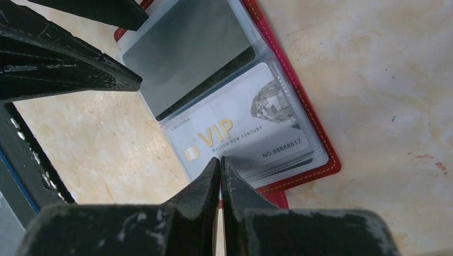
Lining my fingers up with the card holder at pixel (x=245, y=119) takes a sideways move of 1.5 cm to the right.
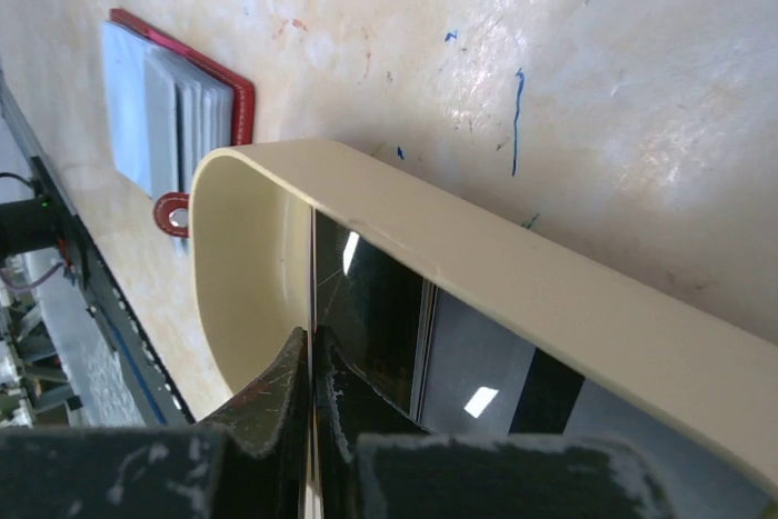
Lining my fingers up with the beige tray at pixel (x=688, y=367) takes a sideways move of 6.0 cm to the right.
